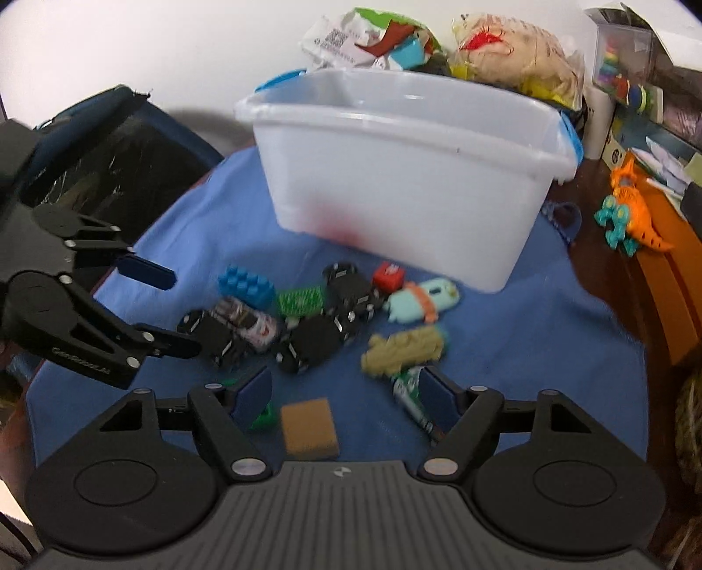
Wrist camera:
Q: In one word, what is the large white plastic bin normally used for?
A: Storage
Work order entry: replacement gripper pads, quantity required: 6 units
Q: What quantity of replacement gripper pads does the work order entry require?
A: 6 units
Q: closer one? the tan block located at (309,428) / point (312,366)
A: The tan block located at (309,428).
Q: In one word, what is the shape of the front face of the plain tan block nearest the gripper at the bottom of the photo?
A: Square
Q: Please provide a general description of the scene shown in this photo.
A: A robot gripper is positioned over a surface covered with a blue cloth, on which a variety of small toys and blocks are scattered. A large white plastic container stands behind them, with plastic bags and assorted items in the background. Another black robotic gripper enters from the left side.
